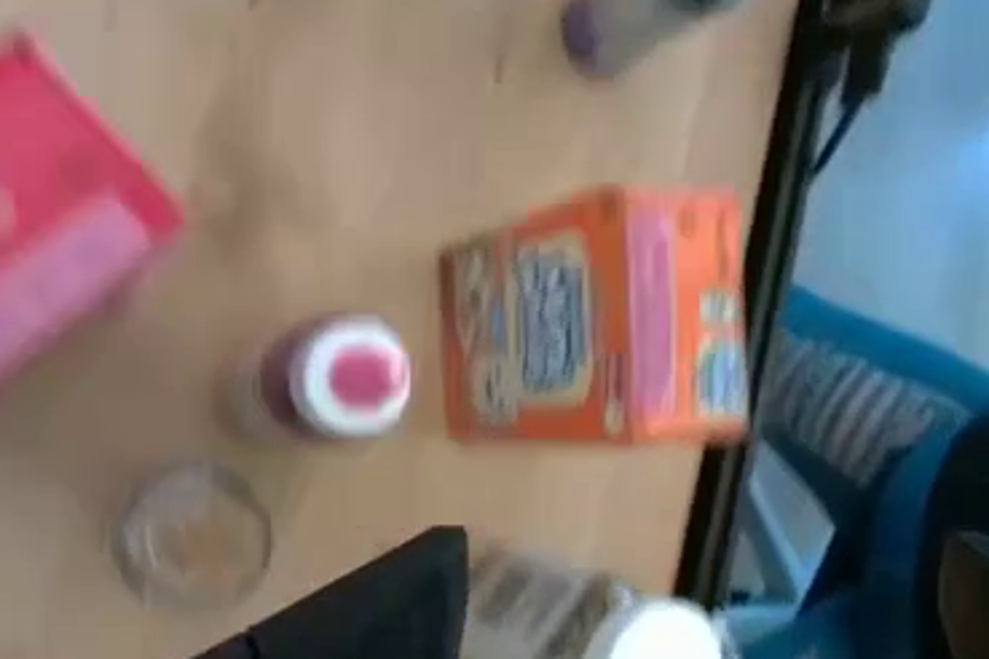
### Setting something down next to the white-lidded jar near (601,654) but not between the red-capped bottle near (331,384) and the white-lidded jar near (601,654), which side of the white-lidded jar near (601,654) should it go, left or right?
right

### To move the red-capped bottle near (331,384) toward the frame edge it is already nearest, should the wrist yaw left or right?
right

